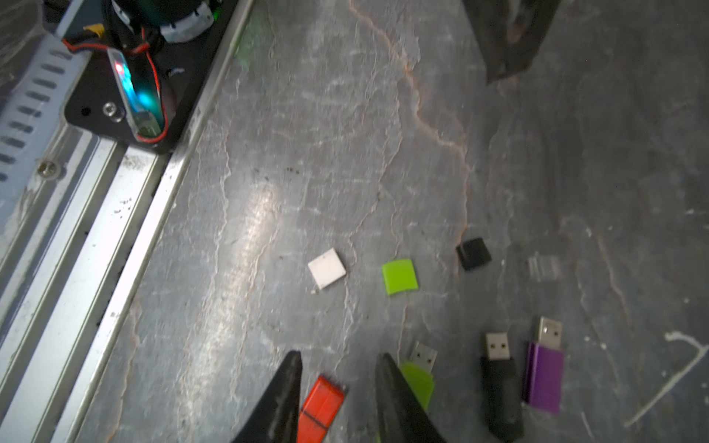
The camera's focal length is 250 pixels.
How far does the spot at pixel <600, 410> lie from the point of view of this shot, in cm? 14.2 cm.
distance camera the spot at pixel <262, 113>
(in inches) 6.6 in.
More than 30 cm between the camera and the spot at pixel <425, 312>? No.
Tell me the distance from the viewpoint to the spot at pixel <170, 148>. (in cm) 16.2 cm.
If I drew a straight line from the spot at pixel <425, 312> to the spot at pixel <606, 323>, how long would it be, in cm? 10.9 cm.
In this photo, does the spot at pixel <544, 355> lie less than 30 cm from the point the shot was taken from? Yes.
